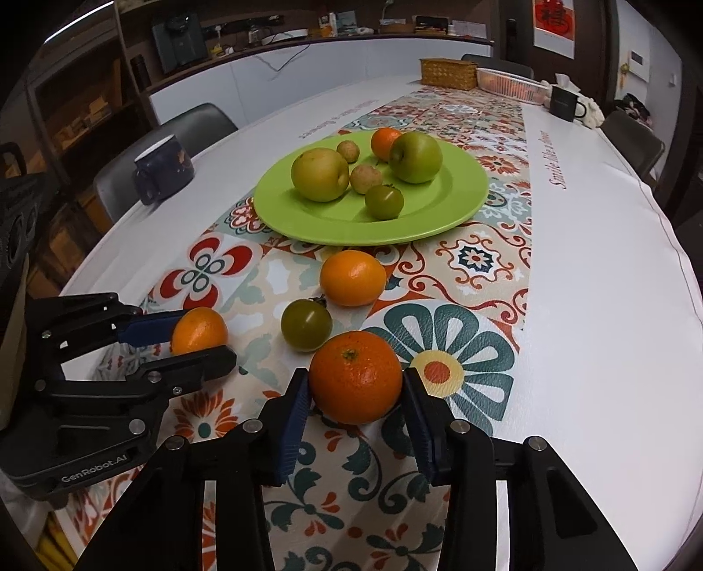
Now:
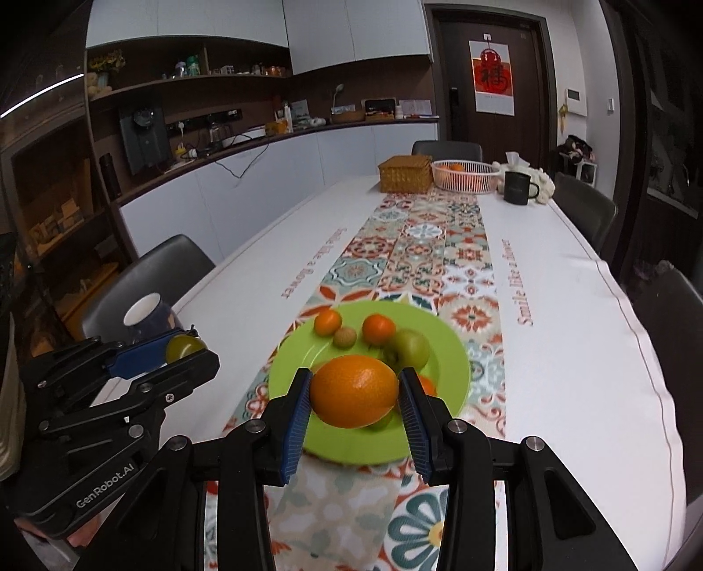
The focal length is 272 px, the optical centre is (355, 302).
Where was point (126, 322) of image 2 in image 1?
[136, 159]
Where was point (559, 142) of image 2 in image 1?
[617, 96]
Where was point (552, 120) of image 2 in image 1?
[612, 74]
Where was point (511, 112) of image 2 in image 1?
[570, 55]
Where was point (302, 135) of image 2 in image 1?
[346, 40]
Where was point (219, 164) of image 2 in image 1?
[257, 57]
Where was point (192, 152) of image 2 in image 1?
[229, 50]
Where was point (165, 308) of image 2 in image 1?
[177, 145]
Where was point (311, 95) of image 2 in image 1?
[360, 7]
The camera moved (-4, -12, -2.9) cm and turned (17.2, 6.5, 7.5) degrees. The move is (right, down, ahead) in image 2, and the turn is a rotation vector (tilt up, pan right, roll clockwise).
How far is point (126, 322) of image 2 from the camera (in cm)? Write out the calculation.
Same point in image 1: (136, 159)
Lens distortion: too large to triangulate
Depth by eye ≈ 30.9 cm
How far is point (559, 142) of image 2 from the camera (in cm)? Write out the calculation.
Same point in image 1: (617, 96)
Lens distortion: too large to triangulate
Depth by eye ≈ 138.5 cm
